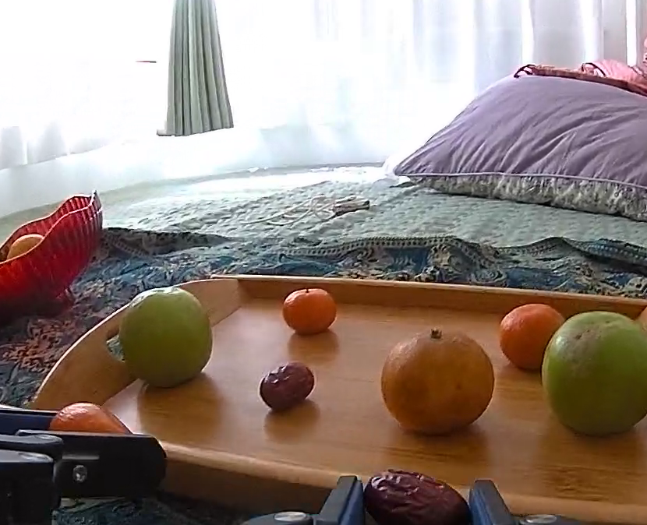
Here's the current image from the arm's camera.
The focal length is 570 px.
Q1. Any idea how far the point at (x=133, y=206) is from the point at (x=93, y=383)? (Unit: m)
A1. 1.09

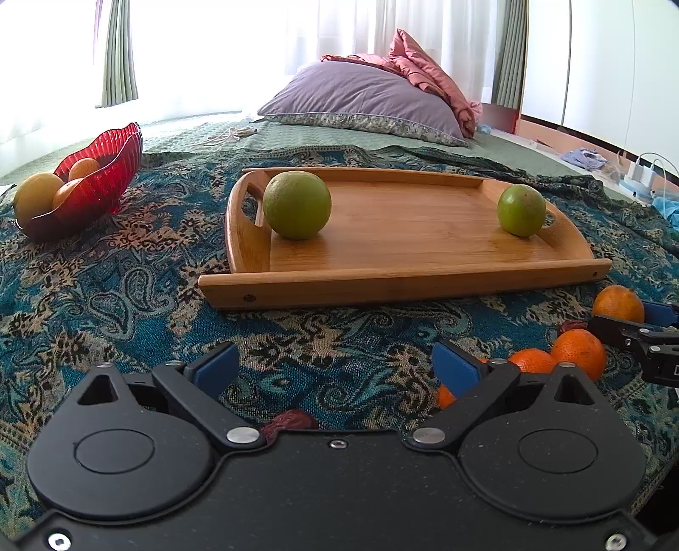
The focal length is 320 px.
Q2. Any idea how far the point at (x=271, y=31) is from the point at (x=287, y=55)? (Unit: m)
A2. 0.17

